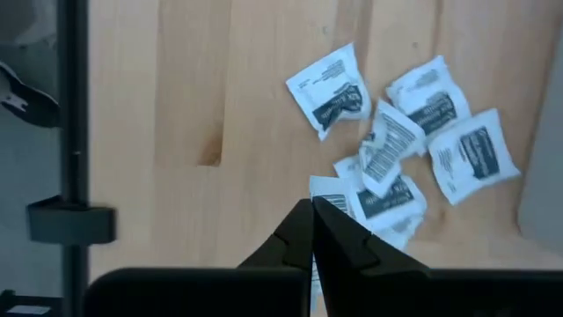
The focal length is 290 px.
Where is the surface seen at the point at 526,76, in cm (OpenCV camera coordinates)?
(16.8, -5.8, 19.4)

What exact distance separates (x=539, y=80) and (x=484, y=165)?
0.068 m

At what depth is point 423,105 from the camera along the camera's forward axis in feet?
0.628

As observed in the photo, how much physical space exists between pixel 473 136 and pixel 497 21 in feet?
0.252

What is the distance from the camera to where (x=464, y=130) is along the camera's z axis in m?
0.197

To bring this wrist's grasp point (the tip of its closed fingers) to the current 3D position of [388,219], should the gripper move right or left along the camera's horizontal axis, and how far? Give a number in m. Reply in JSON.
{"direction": "right", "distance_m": 0.064}

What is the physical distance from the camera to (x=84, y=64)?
180 millimetres

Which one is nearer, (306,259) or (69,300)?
(306,259)

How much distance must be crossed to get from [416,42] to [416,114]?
0.047m

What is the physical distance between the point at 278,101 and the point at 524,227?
207 mm

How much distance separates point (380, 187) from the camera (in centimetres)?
19.1

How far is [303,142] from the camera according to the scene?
0.636ft

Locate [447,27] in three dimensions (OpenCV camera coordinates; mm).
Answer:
(109, -88, 187)

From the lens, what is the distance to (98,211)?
192 millimetres

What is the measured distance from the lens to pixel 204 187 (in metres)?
0.196

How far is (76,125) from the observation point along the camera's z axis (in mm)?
186

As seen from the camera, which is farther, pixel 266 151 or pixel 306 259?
pixel 266 151

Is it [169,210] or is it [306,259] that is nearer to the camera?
[306,259]

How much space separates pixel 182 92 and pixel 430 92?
166 mm

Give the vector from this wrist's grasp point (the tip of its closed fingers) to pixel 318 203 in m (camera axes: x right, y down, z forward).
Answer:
(0.002, -0.004, -0.012)

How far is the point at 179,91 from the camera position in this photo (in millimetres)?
185

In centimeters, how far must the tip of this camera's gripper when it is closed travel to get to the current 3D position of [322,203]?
1.3

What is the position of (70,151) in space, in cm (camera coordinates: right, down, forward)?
(-14.2, -0.5, 18.8)

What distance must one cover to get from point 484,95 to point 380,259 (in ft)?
0.627

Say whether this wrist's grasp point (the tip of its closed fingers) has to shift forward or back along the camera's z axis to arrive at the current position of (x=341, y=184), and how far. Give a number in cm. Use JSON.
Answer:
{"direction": "forward", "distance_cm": 8.4}
